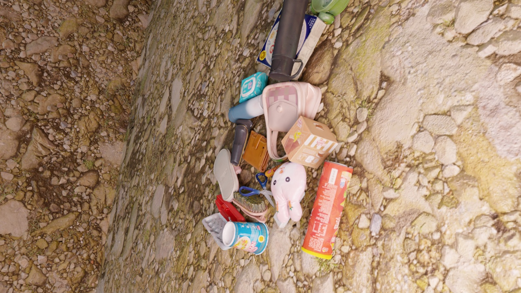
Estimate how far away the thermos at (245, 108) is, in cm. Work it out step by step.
Opposite edges: (228, 118), (262, 104)
True span across the line of sight ≈ 12.6 cm
Span in the image = sqrt((262 - 228)^2 + (118 - 104)^2) = 37 px
Focal length ≈ 370 px
Distance from the camera = focal length * true span / span in the image = 370 * 12.6 / 37 = 126.0 cm
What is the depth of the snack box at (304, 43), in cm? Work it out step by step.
Opposite edges: (318, 17), (290, 74)
True span across the line of sight ≈ 18.6 cm
Span in the image = sqrt((318 - 290)^2 + (74 - 17)^2) = 64 px
Distance from the camera = focal length * true span / span in the image = 370 * 18.6 / 64 = 107.5 cm
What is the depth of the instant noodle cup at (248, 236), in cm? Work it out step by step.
Opposite edges: (222, 237), (268, 237)
True span across the line of sight ≈ 13.6 cm
Span in the image = 268 - 222 = 46 px
Distance from the camera = focal length * true span / span in the image = 370 * 13.6 / 46 = 109.4 cm
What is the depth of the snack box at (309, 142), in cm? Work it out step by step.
Opposite edges: (323, 123), (293, 162)
True span across the line of sight ≈ 12.5 cm
Span in the image = sqrt((323 - 293)^2 + (162 - 123)^2) = 49 px
Distance from the camera = focal length * true span / span in the image = 370 * 12.5 / 49 = 94.4 cm
